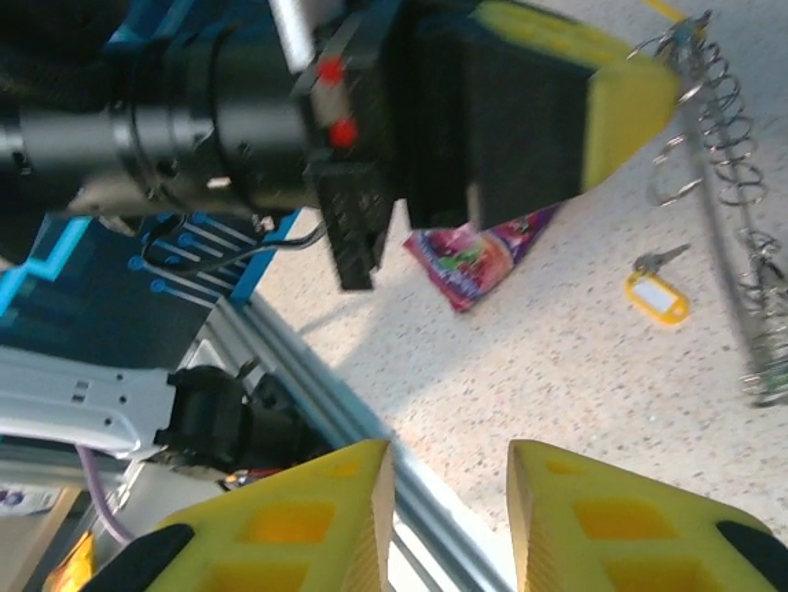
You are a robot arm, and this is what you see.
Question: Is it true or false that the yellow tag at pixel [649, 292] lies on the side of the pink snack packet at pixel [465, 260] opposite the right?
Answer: false

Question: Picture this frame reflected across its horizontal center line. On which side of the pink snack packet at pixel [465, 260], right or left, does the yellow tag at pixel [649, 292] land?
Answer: right

